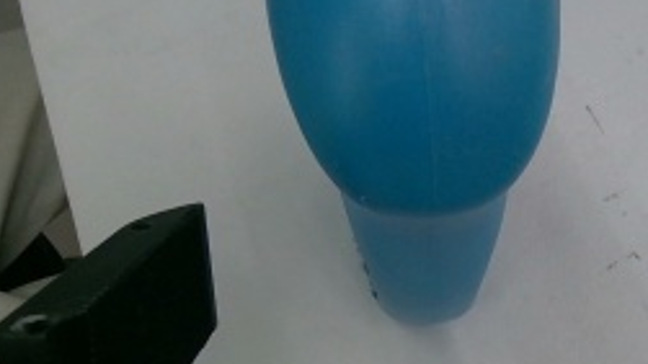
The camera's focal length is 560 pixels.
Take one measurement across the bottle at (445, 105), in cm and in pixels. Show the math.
Actual size ≈ 4.5 cm
Edge pixels: (290, 105), (551, 105)
Size in the image = 551 - 290 = 261 px
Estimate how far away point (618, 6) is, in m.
0.287
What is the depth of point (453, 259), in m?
0.149
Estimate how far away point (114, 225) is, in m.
0.253
